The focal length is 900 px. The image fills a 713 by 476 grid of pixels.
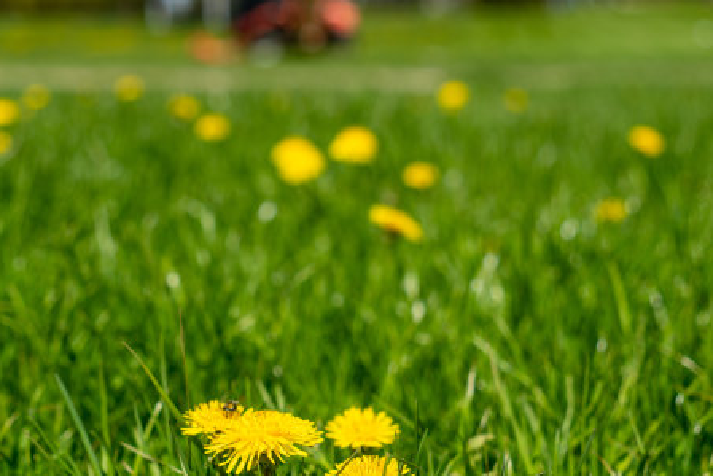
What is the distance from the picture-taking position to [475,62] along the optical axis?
14.6 m

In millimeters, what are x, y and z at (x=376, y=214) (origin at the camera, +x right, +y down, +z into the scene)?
(34, -42, 1564)

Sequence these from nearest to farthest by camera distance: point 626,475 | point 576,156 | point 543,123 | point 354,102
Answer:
point 626,475 → point 576,156 → point 543,123 → point 354,102

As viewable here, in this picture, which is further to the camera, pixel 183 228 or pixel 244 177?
pixel 244 177

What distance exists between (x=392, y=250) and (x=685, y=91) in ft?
16.5

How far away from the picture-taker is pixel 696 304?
1446 millimetres

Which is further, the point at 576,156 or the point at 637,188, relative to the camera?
the point at 576,156

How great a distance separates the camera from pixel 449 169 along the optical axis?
109 inches

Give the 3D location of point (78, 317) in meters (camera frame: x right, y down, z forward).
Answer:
(-0.41, 0.12, 1.33)

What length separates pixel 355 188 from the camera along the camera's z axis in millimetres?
2467

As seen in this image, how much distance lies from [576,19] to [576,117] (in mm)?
30274

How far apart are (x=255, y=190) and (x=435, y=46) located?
2171 centimetres

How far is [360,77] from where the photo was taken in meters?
10.7

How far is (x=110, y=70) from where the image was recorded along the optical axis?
42.2 ft

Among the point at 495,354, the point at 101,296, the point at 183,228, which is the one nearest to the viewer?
the point at 495,354

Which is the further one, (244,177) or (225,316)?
(244,177)

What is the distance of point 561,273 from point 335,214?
0.63 m

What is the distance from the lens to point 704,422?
3.38 feet

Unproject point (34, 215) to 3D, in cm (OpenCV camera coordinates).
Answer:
(-74, -5, 203)

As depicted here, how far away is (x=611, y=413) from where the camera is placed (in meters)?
0.98

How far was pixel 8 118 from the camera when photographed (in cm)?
300

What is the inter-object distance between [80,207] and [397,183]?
90cm

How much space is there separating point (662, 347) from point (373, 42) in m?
25.0
